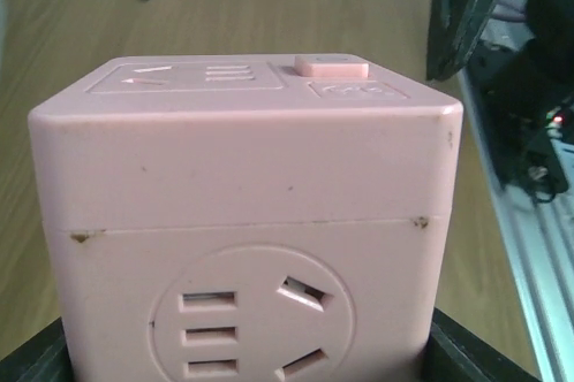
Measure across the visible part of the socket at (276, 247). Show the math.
Real size ≈ 5.7 cm
Opposite edges: (49, 251), (443, 245)
Apparent size = √((443 - 49)² + (251 - 245)²) = 394 px
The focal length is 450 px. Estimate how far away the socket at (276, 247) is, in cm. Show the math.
Distance = focal length × real size / apparent size = 450 × 5.7 / 394 = 6.5 cm
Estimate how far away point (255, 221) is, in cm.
6.3
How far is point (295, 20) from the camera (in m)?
0.457
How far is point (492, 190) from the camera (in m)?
0.390
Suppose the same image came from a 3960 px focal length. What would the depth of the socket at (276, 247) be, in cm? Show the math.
Distance = focal length × real size / apparent size = 3960 × 5.7 / 394 = 57.3 cm
